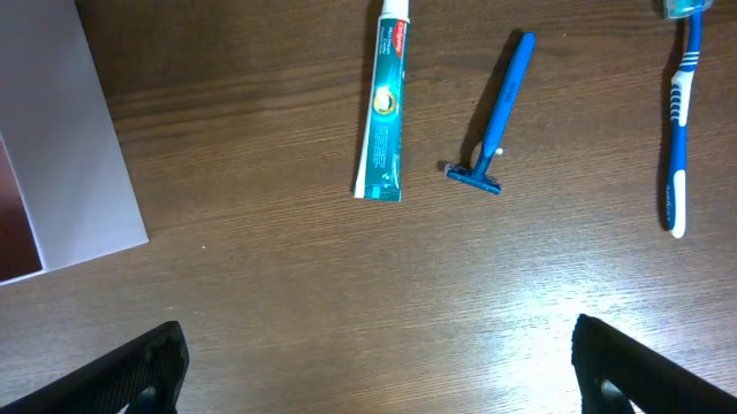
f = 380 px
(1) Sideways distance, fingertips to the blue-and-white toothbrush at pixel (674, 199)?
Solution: 22.2 cm to the right, approximately.
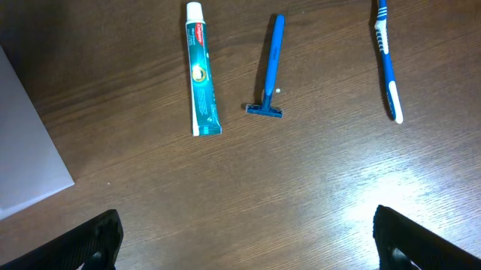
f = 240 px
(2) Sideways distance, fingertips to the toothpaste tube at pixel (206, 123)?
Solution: 3.8 cm to the left, approximately.
